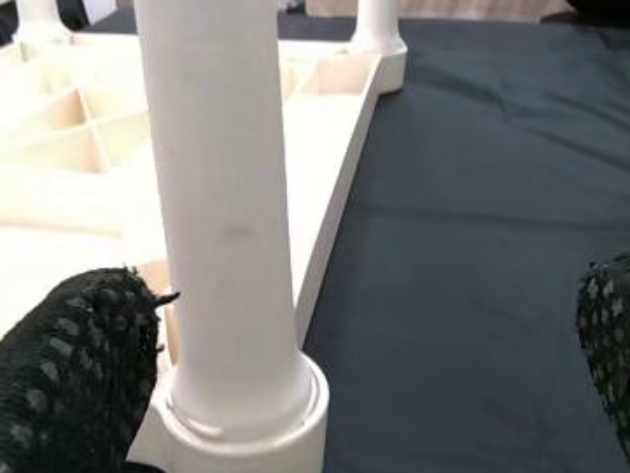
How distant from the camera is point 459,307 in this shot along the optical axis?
33.9cm

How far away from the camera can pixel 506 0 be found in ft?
4.120

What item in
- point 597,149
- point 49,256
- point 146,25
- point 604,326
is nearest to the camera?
point 604,326

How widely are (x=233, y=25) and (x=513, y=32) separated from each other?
747 millimetres

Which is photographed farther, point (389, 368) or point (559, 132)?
point (559, 132)

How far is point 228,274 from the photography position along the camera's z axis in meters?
0.188

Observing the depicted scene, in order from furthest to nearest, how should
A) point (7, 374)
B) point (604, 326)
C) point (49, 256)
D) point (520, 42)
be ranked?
point (520, 42)
point (49, 256)
point (604, 326)
point (7, 374)

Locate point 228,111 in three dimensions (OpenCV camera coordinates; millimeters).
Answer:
(-20, -29, 167)

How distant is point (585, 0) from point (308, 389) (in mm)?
917

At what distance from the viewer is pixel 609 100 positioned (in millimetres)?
626

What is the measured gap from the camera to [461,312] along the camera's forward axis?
1.099 feet

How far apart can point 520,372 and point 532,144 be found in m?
0.278

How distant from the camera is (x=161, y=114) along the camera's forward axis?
0.553 ft

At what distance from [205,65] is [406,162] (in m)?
0.350

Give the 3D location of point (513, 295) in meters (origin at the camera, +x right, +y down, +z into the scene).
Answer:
(0.097, 0.029, 0.350)

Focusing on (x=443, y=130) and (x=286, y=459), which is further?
(x=443, y=130)

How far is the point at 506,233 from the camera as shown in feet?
1.337

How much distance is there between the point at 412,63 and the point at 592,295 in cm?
64.4

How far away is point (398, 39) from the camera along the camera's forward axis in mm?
626

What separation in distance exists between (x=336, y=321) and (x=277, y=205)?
0.483 ft

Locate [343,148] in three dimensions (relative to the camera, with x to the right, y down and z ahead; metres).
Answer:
(0.017, -0.052, 0.427)

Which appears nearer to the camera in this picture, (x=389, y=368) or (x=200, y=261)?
(x=200, y=261)

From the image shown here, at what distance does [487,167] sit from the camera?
1.620 ft
